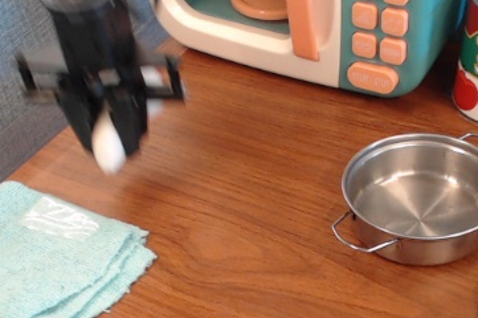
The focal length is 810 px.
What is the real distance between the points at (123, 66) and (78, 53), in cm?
2.6
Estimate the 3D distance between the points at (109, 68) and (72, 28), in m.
0.03
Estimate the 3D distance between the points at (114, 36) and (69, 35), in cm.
2.6
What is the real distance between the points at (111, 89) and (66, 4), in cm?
6.6
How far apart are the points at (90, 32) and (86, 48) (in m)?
0.01
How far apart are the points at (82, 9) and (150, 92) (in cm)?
6.7
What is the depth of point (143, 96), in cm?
48.5
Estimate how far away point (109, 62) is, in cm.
46.2
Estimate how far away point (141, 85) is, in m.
0.48
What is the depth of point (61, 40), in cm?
45.3
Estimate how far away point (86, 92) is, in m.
0.49
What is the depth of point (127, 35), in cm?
48.6
